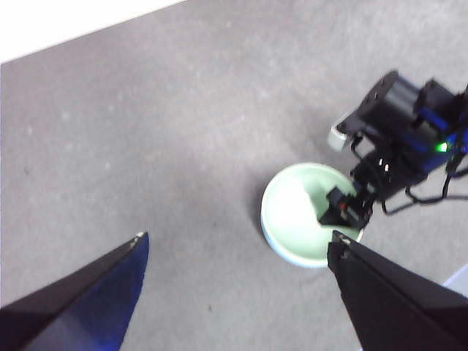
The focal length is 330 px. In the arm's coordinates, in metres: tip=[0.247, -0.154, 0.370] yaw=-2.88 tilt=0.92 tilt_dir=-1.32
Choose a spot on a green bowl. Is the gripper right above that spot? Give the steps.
Green bowl: at (295, 201)
Spot straight below the gripper: (237, 342)
Gap right in the picture ~ 0.093 m
Gap up in the picture ~ 0.200 m
Picture right, in the arm's axes = (cos(yaw), sin(yaw)) = (cos(-2.88), sin(-2.88)) = (-0.966, -0.259)
Picture up, in the arm's axes = (-sin(yaw), cos(yaw)) = (0.259, -0.966)
Move = gap right * picture right + gap up * picture up = 0.093 * (-0.966, -0.259) + 0.200 * (0.259, -0.966) = (-0.038, -0.217) m
Goal = tip + move = (0.247, -0.154) + (-0.038, -0.217) = (0.209, -0.371) m
Distance to move = sqrt((-0.038)**2 + (-0.217)**2) = 0.220 m
Lined up (within 0.02 m)? 0.220 >= 0.02, so no
